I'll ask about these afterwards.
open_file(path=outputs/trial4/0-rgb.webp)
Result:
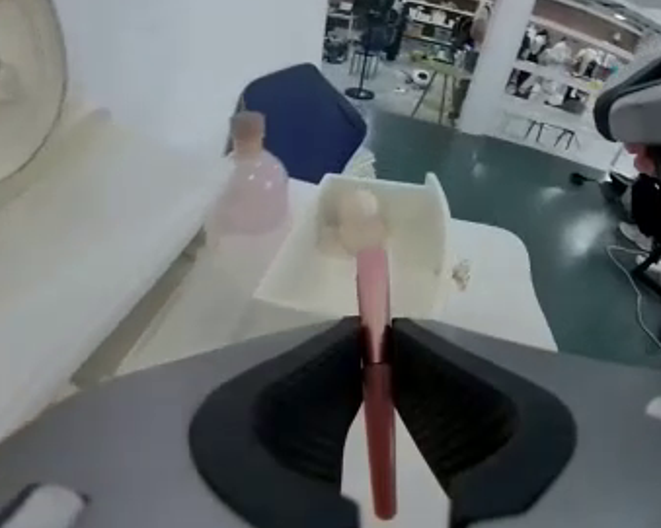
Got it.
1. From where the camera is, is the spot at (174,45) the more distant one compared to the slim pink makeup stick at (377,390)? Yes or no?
Yes
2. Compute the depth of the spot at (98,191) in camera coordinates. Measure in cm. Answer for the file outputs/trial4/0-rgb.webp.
Somewhere near 17.0 cm.
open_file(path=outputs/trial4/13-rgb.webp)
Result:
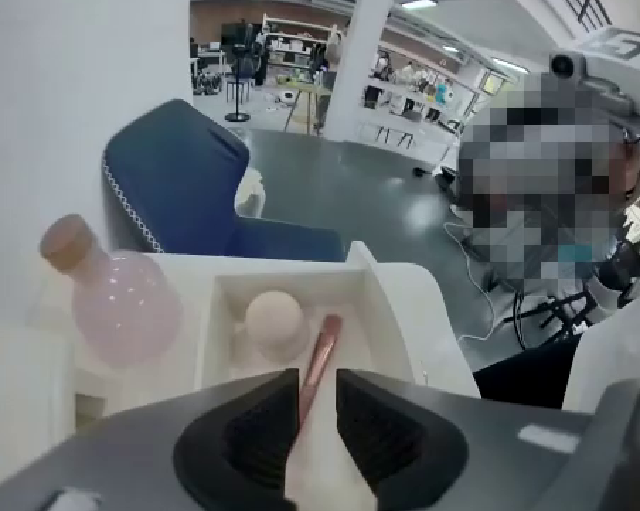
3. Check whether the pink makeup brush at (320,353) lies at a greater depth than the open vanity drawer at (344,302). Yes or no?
No
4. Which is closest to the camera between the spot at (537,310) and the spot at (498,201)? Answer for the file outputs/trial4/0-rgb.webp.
Pretty sure it's the spot at (537,310).
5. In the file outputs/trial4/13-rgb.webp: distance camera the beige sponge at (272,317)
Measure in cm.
Somewhere near 11.4 cm.
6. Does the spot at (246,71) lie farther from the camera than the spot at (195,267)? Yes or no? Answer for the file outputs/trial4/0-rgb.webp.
Yes
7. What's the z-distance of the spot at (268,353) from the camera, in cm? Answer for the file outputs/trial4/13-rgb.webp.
Roughly 12.6 cm.
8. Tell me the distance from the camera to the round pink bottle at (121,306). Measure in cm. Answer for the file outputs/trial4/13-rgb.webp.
Close to 10.1 cm.
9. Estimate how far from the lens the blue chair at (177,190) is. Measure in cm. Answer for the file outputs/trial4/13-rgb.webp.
Roughly 32.2 cm from the viewpoint.
